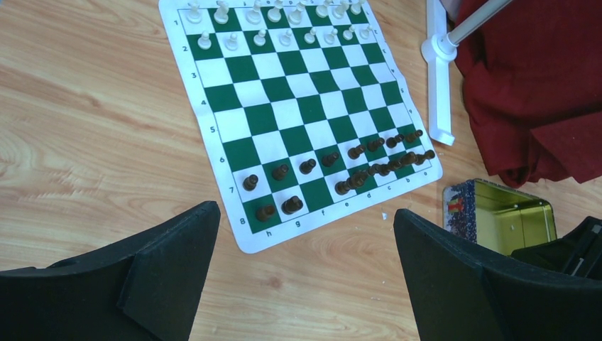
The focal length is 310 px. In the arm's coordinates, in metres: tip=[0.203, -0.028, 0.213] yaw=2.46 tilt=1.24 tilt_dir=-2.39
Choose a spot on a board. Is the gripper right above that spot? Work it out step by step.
Board: at (295, 102)
Going straight down, the gripper lands at: (236, 249)
Gap right in the picture ≈ 0.060 m
Gap up in the picture ≈ 0.193 m
Picture right, in the arm's axes = (cos(yaw), sin(yaw)) = (cos(2.46), sin(2.46)) = (-0.777, 0.630)
Picture up, in the arm's axes = (-sin(yaw), cos(yaw)) = (-0.630, -0.777)
Move = gap right × picture right + gap up × picture up = 0.060 × (-0.777, 0.630) + 0.193 × (-0.630, -0.777) = (-0.168, -0.112) m
New position = tip + move = (0.203, -0.028) + (-0.168, -0.112) = (0.035, -0.140) m
Distance to move = √((-0.168)² + (-0.112)²) = 0.202 m
Lined up (within 0.02 m)? 0.202 ≥ 0.02, so no
